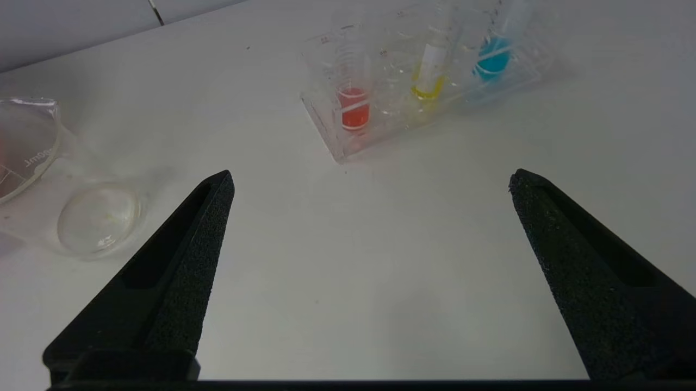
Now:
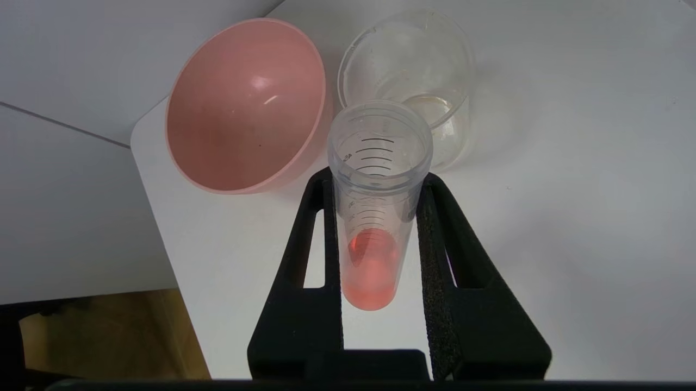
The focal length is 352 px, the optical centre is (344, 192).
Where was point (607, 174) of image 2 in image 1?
[239, 282]
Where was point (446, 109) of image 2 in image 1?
[131, 197]
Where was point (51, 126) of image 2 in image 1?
out of view
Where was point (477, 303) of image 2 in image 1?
on the gripper
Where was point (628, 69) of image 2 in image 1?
[283, 194]
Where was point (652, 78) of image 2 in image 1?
[296, 206]
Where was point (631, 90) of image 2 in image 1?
[280, 212]
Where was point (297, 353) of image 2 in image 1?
on the gripper
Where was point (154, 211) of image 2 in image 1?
out of view
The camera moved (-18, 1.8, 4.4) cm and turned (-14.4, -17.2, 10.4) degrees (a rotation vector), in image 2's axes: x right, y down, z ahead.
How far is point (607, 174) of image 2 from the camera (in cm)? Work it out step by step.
Match in image 1: (239, 282)
Lens distortion: small
With the camera's turn undone = (239, 282) rotated by (14.4, 17.2, -10.4) degrees = (358, 197)
Disparity in x = 358 − 607 = -249 px
Pixels from centre = 358 − 344 = 14 px
Depth = (focal length × move right − pixels from centre × move ahead) ÷ disparity = (352 × (-18) − 14 × 4.4) ÷ (-249) = (-6336 − 61.6) ÷ (-249) = -6397.6 ÷ (-249) = 25.7 cm
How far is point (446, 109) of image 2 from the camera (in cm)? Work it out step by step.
Match in image 1: (131, 197)
Lens distortion: small
With the camera's turn undone = (131, 197) rotated by (14.4, 17.2, -10.4) degrees = (250, 138)
Disparity in x = 250 − 446 = -196 px
Pixels from centre = 250 − 344 = -94 px
Depth = (focal length × move right − pixels from centre × move ahead) ÷ disparity = (352 × (-18) − (-94) × 4.4) ÷ (-196) = (-6336 − (-413.6)) ÷ (-196) = -5922.4 ÷ (-196) = 30.2 cm
